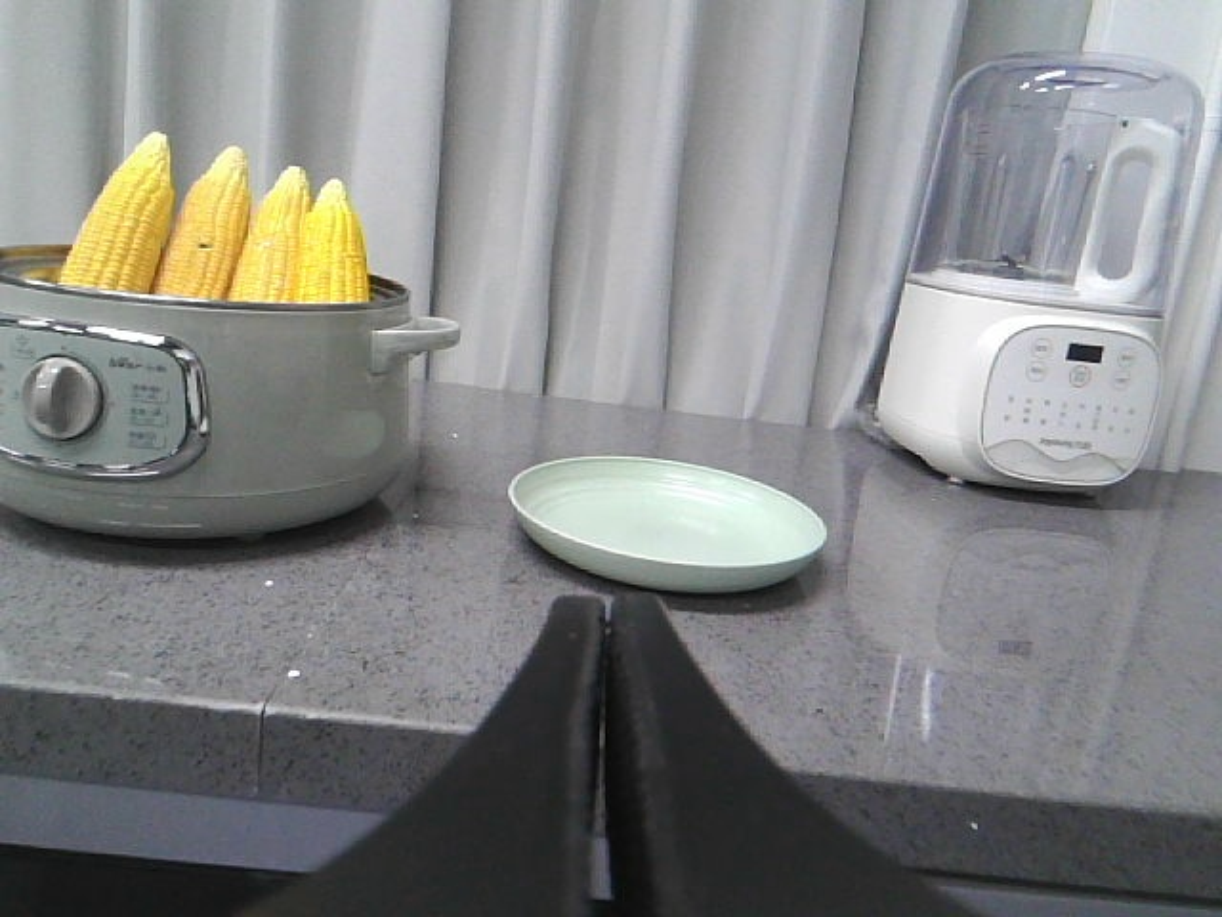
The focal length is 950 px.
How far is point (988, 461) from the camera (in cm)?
80.0
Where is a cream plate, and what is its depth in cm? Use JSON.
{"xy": [655, 524], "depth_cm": 62.0}
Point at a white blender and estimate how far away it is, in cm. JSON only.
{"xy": [1020, 373], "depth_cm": 77.8}
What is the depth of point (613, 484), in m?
0.66
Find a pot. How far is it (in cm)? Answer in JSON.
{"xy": [163, 415], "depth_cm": 46.0}
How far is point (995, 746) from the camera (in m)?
0.42
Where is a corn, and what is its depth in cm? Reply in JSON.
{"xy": [117, 249], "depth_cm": 57.8}
